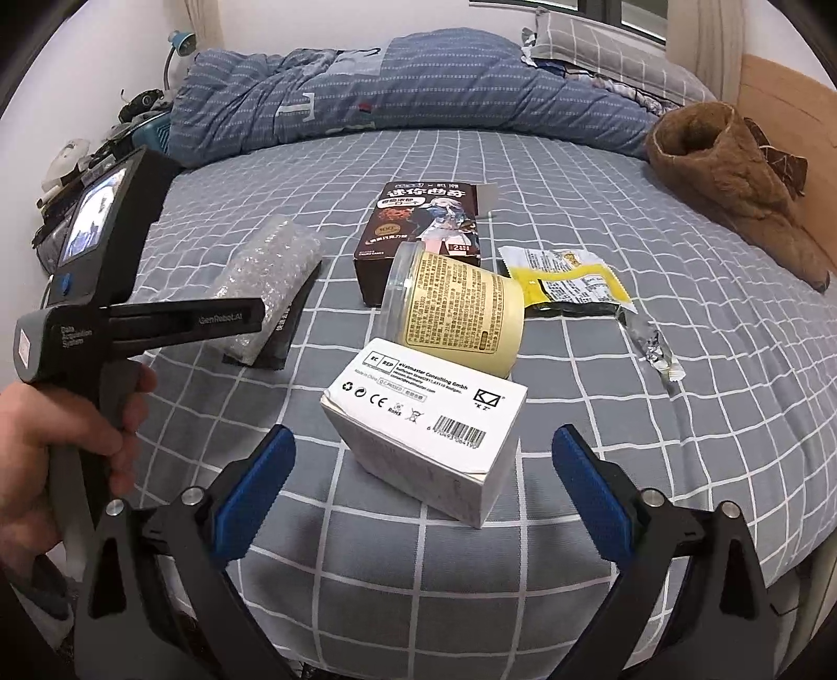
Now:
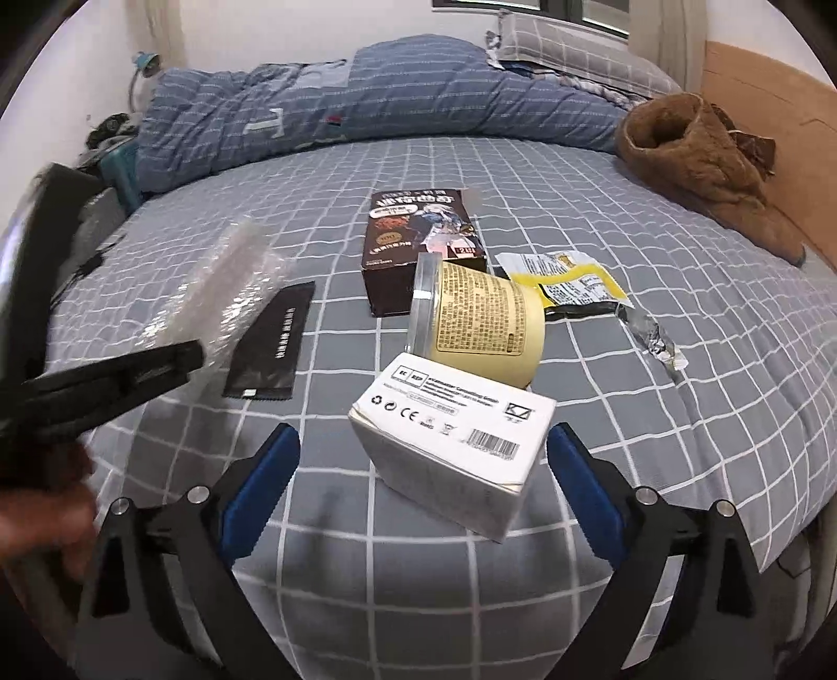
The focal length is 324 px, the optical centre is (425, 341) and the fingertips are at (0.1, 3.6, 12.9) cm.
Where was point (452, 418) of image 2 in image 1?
[420, 404]
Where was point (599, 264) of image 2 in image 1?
[606, 266]
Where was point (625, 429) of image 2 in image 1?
[604, 435]
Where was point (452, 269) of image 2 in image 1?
[432, 263]
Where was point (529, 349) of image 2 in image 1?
[503, 347]
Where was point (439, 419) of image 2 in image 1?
[407, 405]
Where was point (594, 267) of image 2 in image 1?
[599, 268]
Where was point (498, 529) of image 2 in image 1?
[472, 517]
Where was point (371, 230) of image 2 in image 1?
[373, 220]
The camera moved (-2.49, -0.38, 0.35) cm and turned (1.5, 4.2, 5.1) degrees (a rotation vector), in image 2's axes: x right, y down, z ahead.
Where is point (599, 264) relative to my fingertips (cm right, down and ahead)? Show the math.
Same point in image 1: (606, 266)
Lens distortion: large, but it has little effect on this depth
Without the rotation = (606, 266) rotated by (-1.5, -4.2, -5.1) degrees = (568, 263)
Parallax in x = 568 − 599 = -31 px
Pixels from centre = 568 − 425 = 143 px
Depth = (focal length × move right − pixels from centre × move ahead) / parallax = (324 × (-2.49) − 143 × 0.35) / (-31) = (-806.76 − 50.05) / (-31) = -856.81 / (-31) = 27.6 cm
Right of the camera ≈ 16.9 cm
Down from the camera ≈ -7.5 cm
Offset = (right, down, depth) − fingertips = (16.9, -7.5, 27.6) − (0.1, 3.6, 12.9) = (16.8, -11.1, 14.7) cm
If I closed now, would that point be between the fingertips? no
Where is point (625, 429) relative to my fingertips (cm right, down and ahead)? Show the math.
Same point in image 1: (604, 435)
Lens distortion: too large to triangulate
Estimated depth ≈ 16.7 cm
Right of the camera ≈ 12.4 cm
Down from the camera ≈ 5.5 cm
Offset = (right, down, depth) − fingertips = (12.4, 5.5, 16.7) − (0.1, 3.6, 12.9) = (12.3, 1.9, 3.8) cm
If I closed now, would that point be between the fingertips? no
